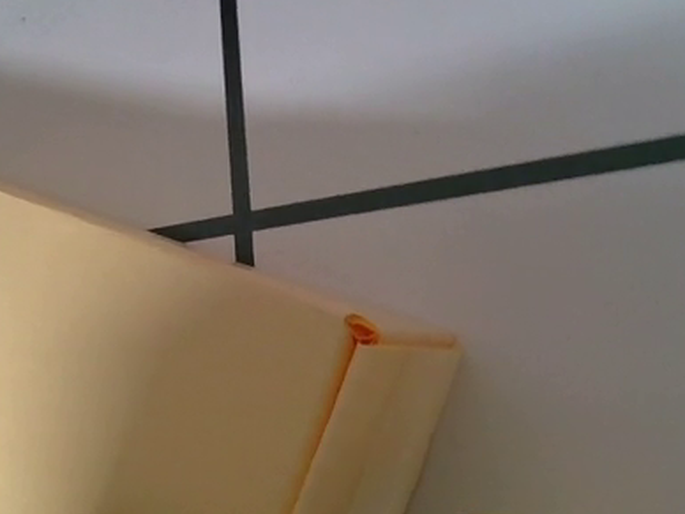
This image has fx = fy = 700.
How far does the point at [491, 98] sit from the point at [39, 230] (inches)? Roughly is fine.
Around 3 inches
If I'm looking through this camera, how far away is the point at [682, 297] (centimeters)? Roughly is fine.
Around 11 centimeters
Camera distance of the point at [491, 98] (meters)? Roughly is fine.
Around 0.12 meters
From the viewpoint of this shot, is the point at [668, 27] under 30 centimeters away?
Yes
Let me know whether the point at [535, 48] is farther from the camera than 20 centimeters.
No
